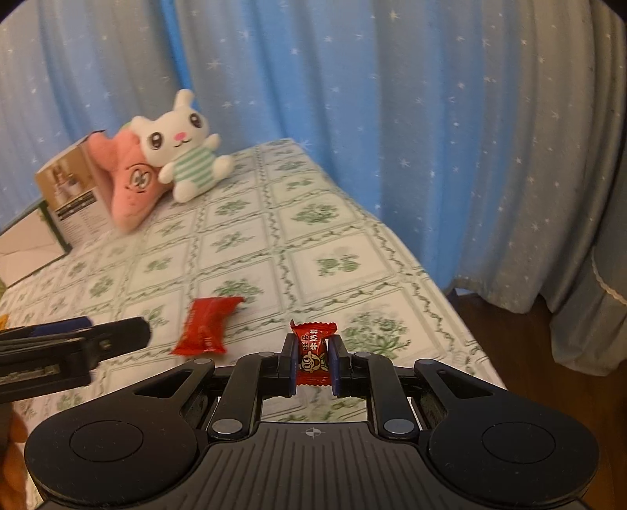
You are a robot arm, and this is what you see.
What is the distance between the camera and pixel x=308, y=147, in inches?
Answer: 26.6 inches
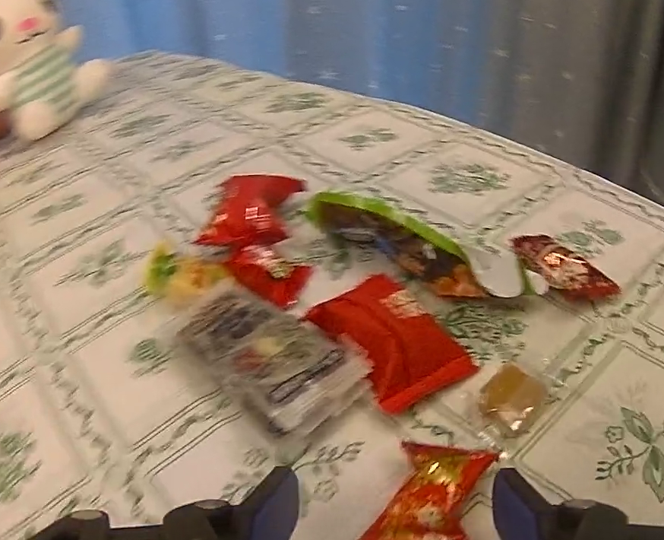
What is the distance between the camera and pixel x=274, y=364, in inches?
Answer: 8.1 inches
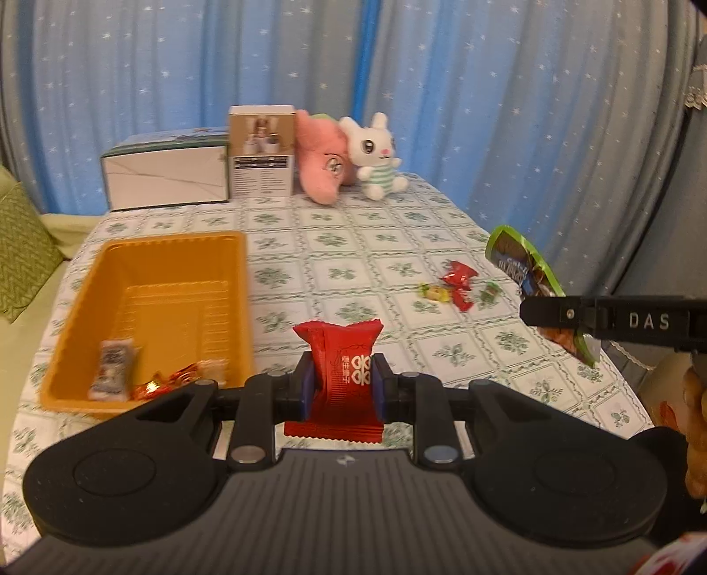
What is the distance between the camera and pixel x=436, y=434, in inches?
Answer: 2.7 inches
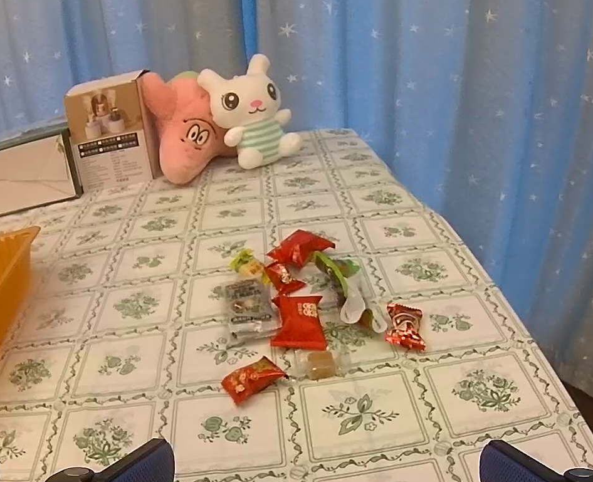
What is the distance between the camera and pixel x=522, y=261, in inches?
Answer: 44.0 inches
